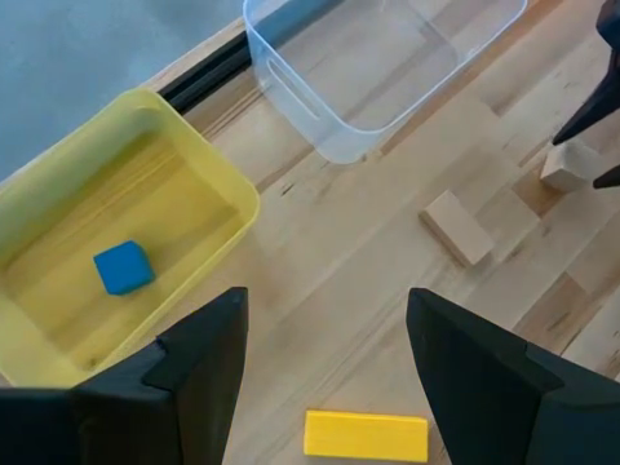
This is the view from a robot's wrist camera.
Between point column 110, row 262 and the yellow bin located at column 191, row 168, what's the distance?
The straight-line distance between point column 110, row 262 and the yellow bin located at column 191, row 168 is 0.100 metres.

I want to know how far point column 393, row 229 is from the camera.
The picture puts point column 393, row 229 at a depth of 0.354 metres.

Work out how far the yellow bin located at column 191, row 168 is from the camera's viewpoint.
The range from the camera to the yellow bin located at column 191, row 168 is 0.340 metres.

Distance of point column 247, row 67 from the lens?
The depth of point column 247, row 67 is 0.368 metres.

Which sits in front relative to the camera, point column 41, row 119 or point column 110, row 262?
Of point column 41, row 119 and point column 110, row 262, the camera is closer to point column 110, row 262.

